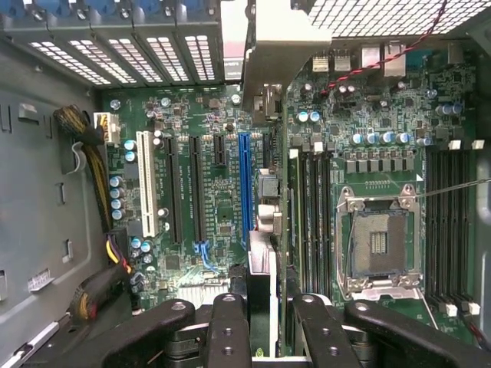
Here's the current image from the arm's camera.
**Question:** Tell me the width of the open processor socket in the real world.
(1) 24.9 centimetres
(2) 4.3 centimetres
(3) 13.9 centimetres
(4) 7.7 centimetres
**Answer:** 4

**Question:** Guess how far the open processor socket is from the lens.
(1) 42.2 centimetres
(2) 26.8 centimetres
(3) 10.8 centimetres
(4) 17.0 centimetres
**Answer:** 2

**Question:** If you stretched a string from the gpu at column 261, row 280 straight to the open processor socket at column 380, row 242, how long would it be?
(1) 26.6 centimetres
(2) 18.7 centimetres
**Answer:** 2

